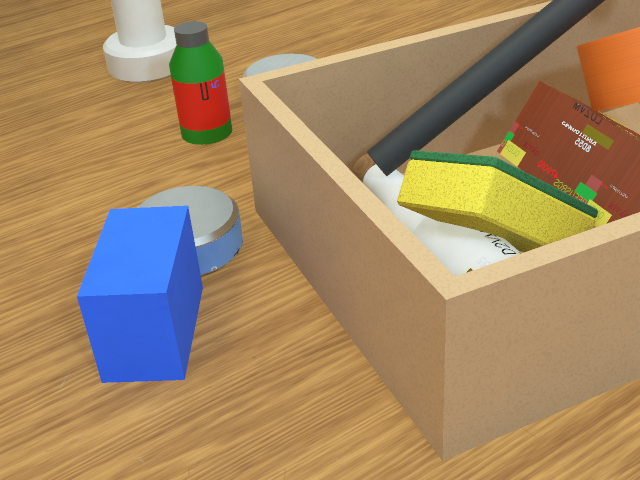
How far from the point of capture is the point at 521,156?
0.662 metres

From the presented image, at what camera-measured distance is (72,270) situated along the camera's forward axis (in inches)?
26.95

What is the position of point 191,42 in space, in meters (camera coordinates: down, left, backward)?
(-0.176, 0.114, -0.786)

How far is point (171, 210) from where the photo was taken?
2.001 feet

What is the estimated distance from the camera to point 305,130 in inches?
23.35

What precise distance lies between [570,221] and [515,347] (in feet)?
0.416

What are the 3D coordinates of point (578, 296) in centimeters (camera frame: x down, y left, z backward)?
(3.1, -14.1, -48.3)

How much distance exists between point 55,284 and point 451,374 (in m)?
0.339

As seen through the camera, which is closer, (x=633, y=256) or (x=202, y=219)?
(x=633, y=256)

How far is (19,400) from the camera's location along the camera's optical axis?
1.876 ft

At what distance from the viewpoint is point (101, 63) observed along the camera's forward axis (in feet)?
3.306

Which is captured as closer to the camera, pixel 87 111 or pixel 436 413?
pixel 436 413

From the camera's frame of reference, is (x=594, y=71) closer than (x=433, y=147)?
Yes

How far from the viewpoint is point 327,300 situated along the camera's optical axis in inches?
24.54

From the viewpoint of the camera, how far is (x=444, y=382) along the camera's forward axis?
0.472m

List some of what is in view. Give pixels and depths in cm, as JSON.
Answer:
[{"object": "block", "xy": [142, 295], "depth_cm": 53.6}]

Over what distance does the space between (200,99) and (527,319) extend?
0.435 m

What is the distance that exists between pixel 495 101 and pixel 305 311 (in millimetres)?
274
